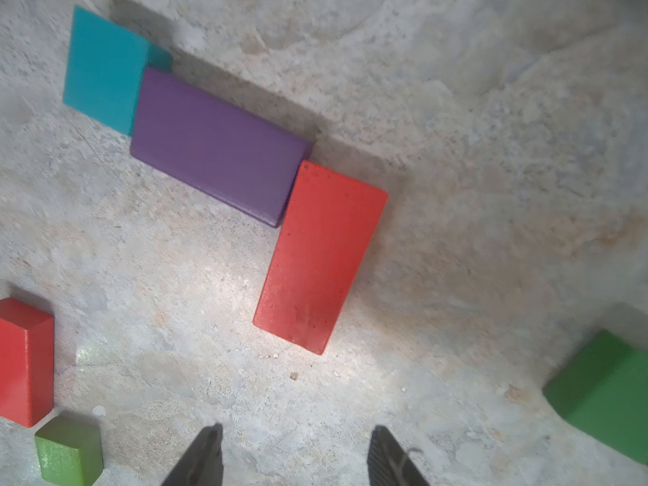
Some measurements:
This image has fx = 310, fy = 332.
depth of point (394, 479) = 70 mm.
point (555, 305) vs point (342, 421) nearer camera = Point (555, 305).
Distance (point (555, 305), point (614, 422)) = 37 mm.
point (305, 336) camera distance = 116 mm.
direct distance point (317, 45)–point (342, 421) = 144 mm.
3D dist point (397, 69) to point (394, 479) = 113 mm.
range to point (397, 69) = 111 mm.
point (614, 422) range from camera = 108 mm.
